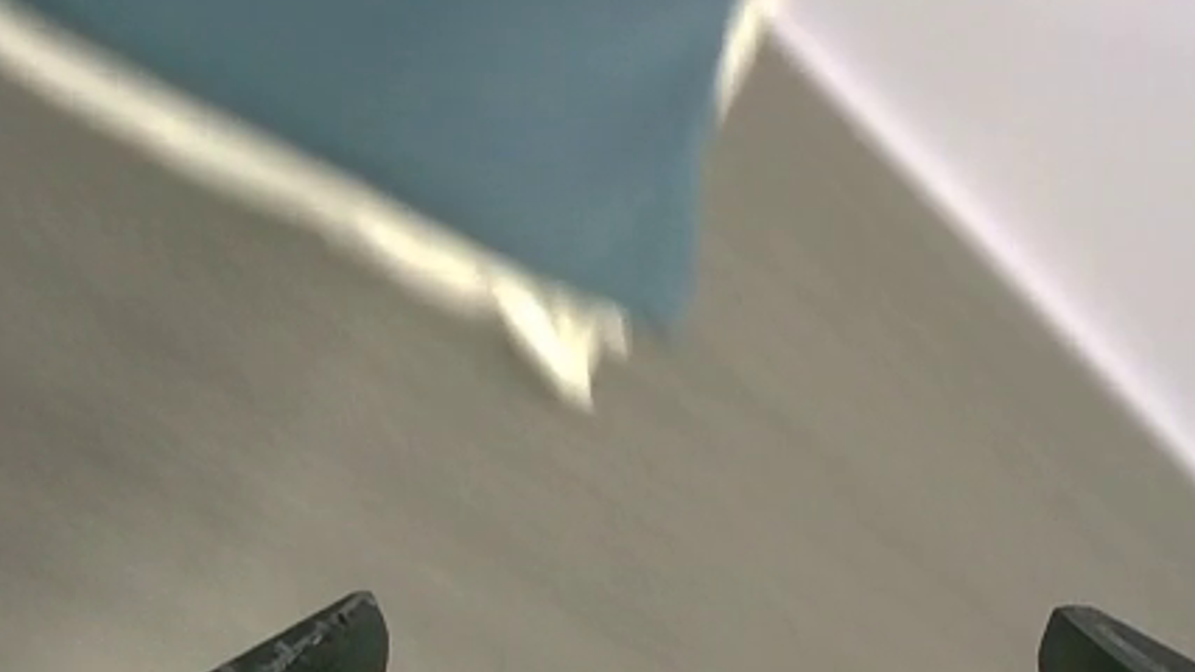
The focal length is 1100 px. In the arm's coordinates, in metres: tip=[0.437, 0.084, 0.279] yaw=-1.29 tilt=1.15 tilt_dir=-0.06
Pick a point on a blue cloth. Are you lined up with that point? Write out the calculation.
Blue cloth: at (468, 1)
Spot straight below the gripper: (244, 641)
Gap right in the picture ≈ 0.043 m
Gap up in the picture ≈ 0.209 m
Picture right, in the arm's axes = (cos(yaw), sin(yaw)) = (cos(-1.29), sin(-1.29)) = (0.277, -0.961)
Picture up, in the arm's axes = (-sin(yaw), cos(yaw)) = (0.961, 0.277)
Move = gap right · picture right + gap up · picture up = 0.043 · (0.277, -0.961) + 0.209 · (0.961, 0.277) = (0.213, 0.017) m
New position = tip + move = (0.437, 0.084) + (0.213, 0.017) = (0.650, 0.101) m
Length of the move = √(0.213² + 0.017²) = 0.214 m
Lined up (within 0.02 m)? 0.214 ≥ 0.02, so no
